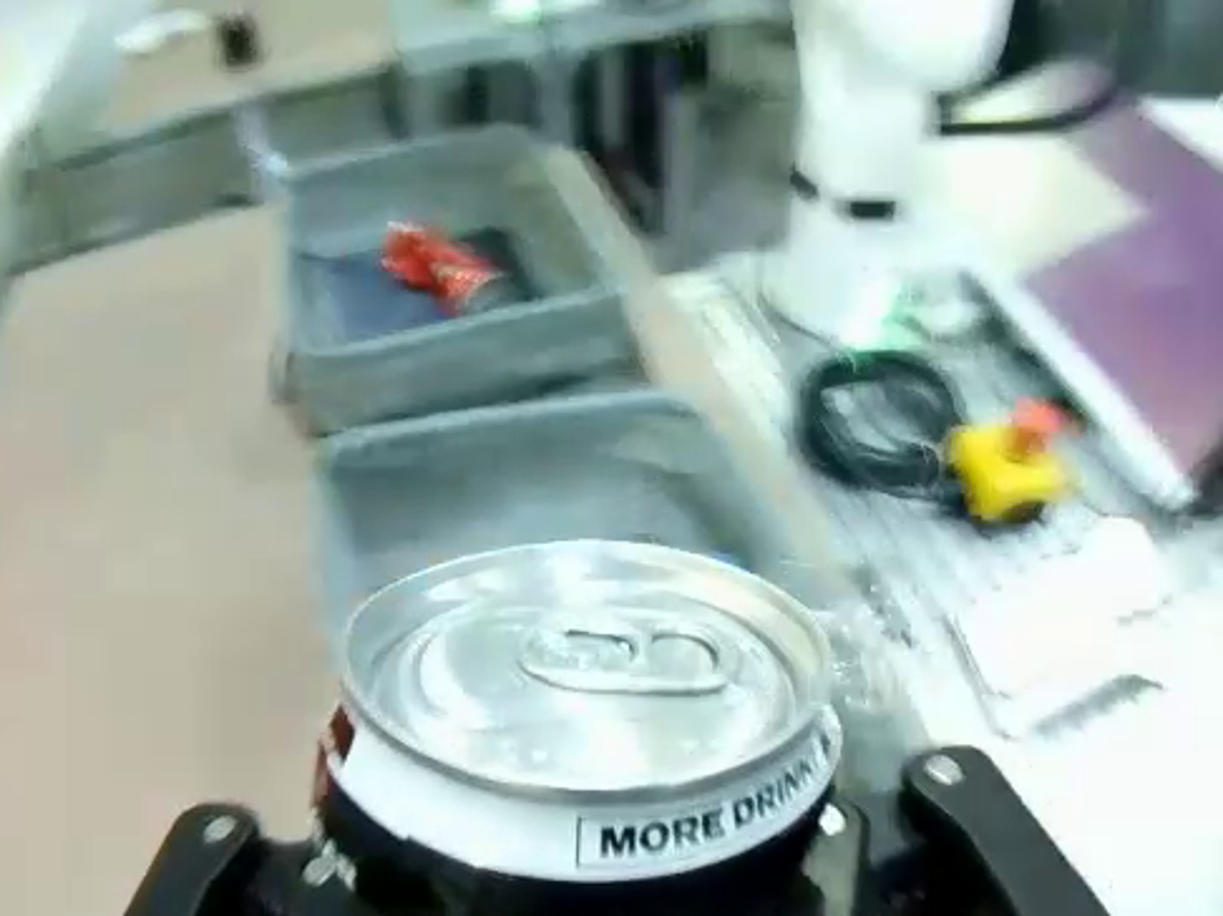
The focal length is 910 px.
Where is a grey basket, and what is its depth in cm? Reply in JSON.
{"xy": [595, 466], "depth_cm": 52.9}
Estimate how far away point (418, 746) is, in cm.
9.2
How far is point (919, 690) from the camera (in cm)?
61.0
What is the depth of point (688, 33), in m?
1.71
